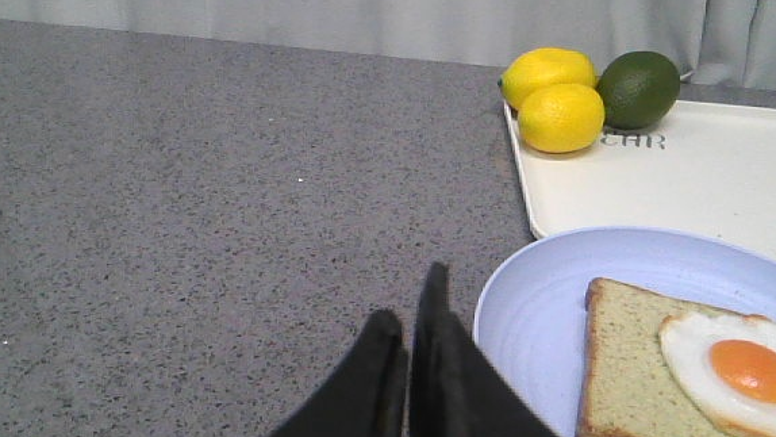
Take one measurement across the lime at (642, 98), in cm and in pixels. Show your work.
True size ≈ 6.4 cm
Edge pixels: (630, 53), (649, 124)
Apparent size = √((649 − 630)² + (124 − 53)²) = 73 px
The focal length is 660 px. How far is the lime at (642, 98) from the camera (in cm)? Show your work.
Depth = focal length × true size / apparent size = 660 × 6.4 / 73 = 57.9 cm
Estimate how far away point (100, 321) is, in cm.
34.9
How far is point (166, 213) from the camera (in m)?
0.437
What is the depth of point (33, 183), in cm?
45.4
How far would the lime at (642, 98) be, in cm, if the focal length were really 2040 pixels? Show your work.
Depth = focal length × true size / apparent size = 2040 × 6.4 / 73 = 178.8 cm
